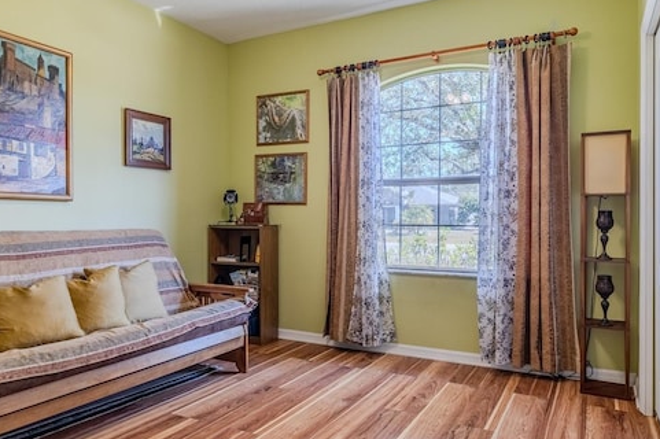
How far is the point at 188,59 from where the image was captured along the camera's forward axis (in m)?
4.35

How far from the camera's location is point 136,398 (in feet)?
9.60

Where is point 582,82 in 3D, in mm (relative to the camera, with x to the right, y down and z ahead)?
(1697, -914, 3278)

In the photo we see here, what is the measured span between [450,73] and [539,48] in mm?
688

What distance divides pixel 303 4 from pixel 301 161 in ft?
4.13

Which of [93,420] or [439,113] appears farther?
[439,113]

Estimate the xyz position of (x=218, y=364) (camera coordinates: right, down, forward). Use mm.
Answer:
(-831, 1088, 3632)

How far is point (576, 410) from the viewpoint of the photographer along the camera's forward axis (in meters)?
2.70

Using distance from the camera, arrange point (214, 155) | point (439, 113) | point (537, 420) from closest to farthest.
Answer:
point (537, 420)
point (439, 113)
point (214, 155)

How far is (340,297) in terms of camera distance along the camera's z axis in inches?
158

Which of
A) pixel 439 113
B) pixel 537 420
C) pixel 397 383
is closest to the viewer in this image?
pixel 537 420

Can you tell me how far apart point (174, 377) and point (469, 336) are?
2.15 metres

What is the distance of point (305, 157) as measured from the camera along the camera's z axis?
14.3 feet

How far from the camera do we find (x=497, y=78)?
3.46 meters

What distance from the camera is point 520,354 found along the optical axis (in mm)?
3270

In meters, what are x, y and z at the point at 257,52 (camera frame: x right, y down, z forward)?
(-0.68, -1.55, 4.63)

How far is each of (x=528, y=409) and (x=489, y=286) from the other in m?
0.95

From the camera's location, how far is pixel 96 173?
3.56 meters

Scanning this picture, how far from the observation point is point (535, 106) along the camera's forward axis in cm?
328

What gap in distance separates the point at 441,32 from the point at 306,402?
287 centimetres

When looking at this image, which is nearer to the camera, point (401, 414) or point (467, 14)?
point (401, 414)

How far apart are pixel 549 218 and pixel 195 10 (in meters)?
3.16

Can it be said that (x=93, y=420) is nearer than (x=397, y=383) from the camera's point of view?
Yes
